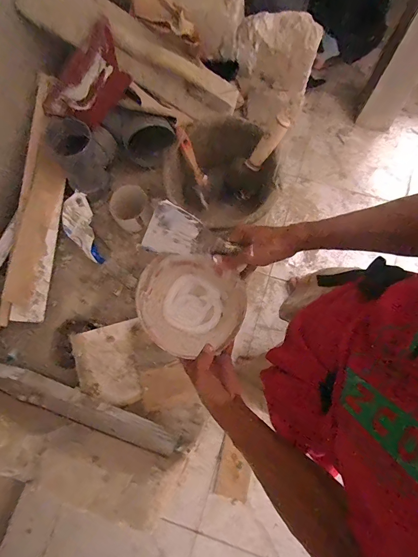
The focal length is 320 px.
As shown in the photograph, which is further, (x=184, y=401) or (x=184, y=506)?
(x=184, y=506)

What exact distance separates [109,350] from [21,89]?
593mm

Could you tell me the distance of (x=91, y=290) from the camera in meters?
0.741

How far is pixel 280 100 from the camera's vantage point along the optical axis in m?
0.843

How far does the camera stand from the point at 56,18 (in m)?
0.649

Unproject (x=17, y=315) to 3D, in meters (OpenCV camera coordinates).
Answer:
(-0.414, 0.081, 0.700)

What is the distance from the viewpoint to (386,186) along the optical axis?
1.527 m

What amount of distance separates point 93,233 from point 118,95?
0.303m

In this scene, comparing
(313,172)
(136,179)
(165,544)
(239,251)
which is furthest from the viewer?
(313,172)

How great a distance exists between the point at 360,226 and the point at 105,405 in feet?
1.875

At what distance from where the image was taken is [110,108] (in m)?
0.702

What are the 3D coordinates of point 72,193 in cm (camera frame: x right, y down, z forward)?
(-32.0, -19.8, 75.6)

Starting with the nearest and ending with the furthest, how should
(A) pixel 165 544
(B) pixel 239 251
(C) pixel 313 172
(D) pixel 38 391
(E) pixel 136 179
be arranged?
(B) pixel 239 251 < (D) pixel 38 391 < (E) pixel 136 179 < (A) pixel 165 544 < (C) pixel 313 172

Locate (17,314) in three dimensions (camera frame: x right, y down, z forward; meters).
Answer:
(-0.414, 0.077, 0.700)

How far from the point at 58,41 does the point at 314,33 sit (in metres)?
0.566

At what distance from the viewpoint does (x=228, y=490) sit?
1.243 meters

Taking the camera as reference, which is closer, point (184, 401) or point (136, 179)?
point (184, 401)

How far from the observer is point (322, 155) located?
5.130ft

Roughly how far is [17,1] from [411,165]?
163.4cm

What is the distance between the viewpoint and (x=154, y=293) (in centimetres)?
59.9

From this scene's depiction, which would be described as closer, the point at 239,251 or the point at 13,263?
the point at 239,251

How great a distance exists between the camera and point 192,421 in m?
0.678

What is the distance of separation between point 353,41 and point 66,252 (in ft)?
5.271
